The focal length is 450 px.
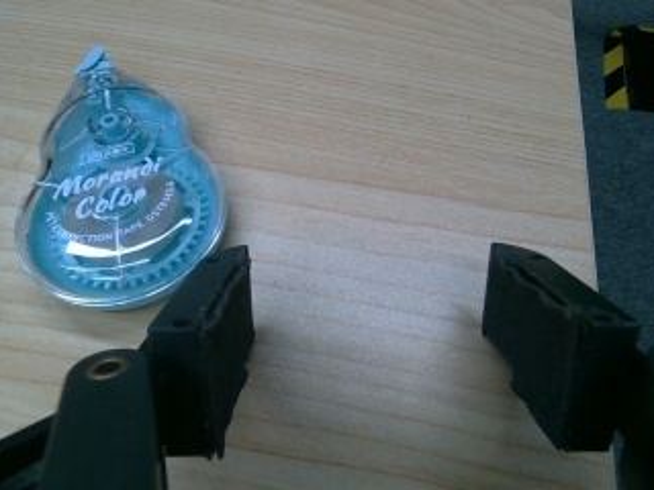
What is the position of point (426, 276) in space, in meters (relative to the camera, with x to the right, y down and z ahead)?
(0.026, 0.008, 0.117)

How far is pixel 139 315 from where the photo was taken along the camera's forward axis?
11.2cm

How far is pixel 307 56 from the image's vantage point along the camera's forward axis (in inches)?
6.44

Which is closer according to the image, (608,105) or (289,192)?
(289,192)

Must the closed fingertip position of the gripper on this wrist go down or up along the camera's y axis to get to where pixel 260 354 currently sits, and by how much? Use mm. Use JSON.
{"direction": "down", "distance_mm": 20}

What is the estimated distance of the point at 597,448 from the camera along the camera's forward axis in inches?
2.74

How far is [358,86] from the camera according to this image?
0.155 metres

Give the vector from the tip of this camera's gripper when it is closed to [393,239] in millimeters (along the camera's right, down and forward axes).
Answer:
(9, -8, 10)

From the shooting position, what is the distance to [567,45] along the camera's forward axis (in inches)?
6.48

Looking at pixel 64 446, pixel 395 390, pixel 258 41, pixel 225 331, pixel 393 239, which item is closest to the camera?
pixel 64 446

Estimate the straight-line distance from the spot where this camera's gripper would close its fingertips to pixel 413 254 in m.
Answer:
0.016

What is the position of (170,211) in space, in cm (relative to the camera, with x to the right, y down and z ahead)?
(-3.9, -0.8, 11.2)

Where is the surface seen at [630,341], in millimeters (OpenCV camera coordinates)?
(44, 14, 63)

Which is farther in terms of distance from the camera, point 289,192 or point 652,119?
point 652,119

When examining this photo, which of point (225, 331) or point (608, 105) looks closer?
point (225, 331)

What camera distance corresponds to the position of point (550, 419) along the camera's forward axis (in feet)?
0.235

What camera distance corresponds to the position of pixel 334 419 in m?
0.099

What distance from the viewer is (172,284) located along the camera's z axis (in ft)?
0.359

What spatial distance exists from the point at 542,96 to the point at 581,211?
0.048m

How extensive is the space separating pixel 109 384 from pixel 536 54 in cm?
17.4

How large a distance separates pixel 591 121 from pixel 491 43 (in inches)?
43.25

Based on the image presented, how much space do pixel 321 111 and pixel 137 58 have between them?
0.075m

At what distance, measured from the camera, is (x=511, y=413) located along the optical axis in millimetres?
99

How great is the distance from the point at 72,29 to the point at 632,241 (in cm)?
102.1

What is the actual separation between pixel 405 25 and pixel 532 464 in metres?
0.155

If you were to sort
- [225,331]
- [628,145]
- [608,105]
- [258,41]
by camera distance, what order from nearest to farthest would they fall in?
[225,331] → [258,41] → [628,145] → [608,105]

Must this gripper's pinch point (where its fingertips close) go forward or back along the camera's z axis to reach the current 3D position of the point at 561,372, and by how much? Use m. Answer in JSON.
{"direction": "back", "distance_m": 0.044}
